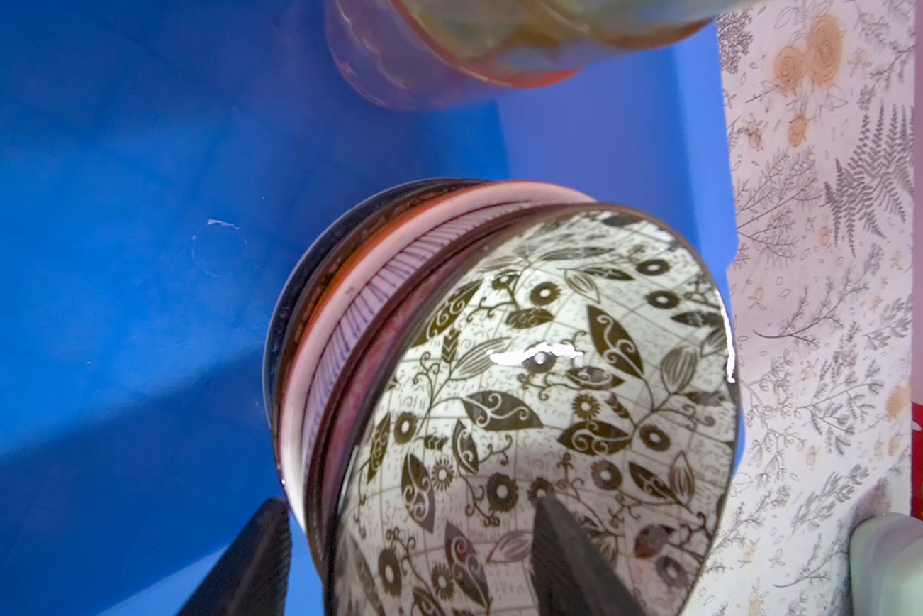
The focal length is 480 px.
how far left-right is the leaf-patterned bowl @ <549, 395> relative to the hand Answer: 45 millimetres to the right.
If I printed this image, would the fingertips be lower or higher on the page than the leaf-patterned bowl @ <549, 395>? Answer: Lower.
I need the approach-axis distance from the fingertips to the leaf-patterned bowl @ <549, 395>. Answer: 56 millimetres.
